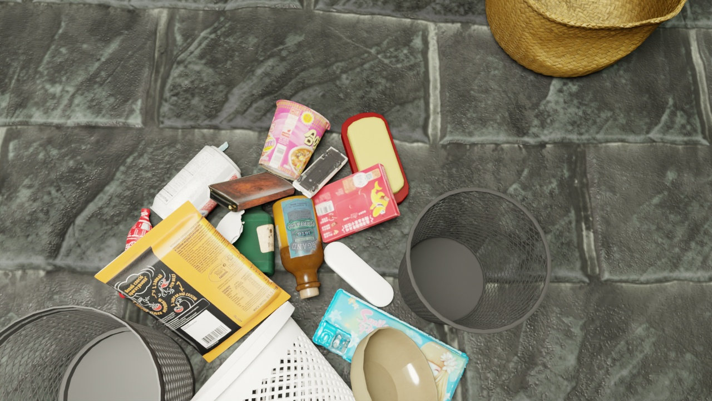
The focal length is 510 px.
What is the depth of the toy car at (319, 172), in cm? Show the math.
Opposite edges: (299, 191), (339, 152)
Real size ≈ 9.2 cm
Size in the image = √((339 - 299)² + (191 - 152)²) = 56 px
Depth = focal length × real size / size in the image = 510 × 9.2 / 56 = 83.8 cm
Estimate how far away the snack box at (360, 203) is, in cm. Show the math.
Opposite edges: (318, 223), (393, 194)
Real size ≈ 13.1 cm
Size in the image = √((393 - 318)² + (223 - 194)²) = 80 px
Depth = focal length × real size / size in the image = 510 × 13.1 / 80 = 83.5 cm
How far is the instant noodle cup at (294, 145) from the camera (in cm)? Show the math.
Opposite edges: (306, 106), (277, 175)
Real size ≈ 12.4 cm
Size in the image = √((306 - 277)² + (175 - 106)²) = 75 px
Depth = focal length × real size / size in the image = 510 × 12.4 / 75 = 84.3 cm
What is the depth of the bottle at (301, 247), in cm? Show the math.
Opposite edges: (290, 196), (309, 298)
Real size ≈ 16.3 cm
Size in the image = √((309 - 290)² + (298 - 196)²) = 104 px
Depth = focal length × real size / size in the image = 510 × 16.3 / 104 = 79.9 cm
